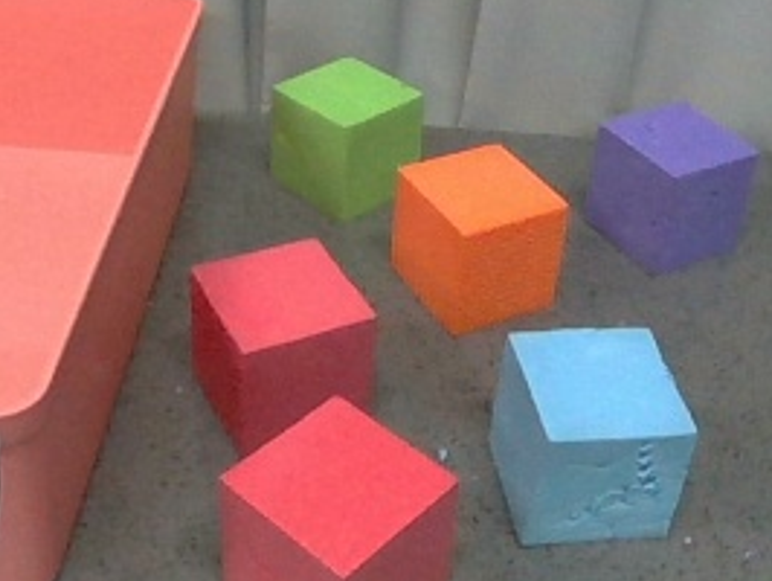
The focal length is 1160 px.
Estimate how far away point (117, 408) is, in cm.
50.1
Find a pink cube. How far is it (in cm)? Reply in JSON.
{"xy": [338, 512], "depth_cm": 38.4}
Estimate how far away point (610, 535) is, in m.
0.453
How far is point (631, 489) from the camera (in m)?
0.438
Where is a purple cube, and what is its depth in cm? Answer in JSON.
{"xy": [671, 172], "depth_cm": 58.0}
